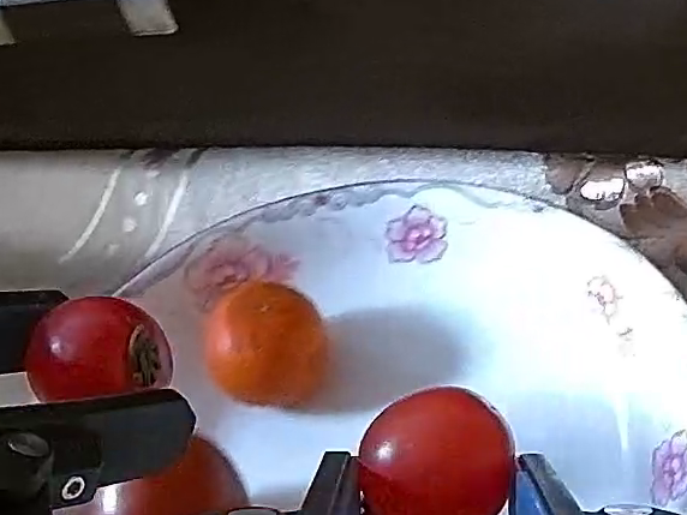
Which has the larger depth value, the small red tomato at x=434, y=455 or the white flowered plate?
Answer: The white flowered plate
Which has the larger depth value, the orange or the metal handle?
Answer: The metal handle
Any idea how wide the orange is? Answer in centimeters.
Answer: Approx. 3.4 centimetres
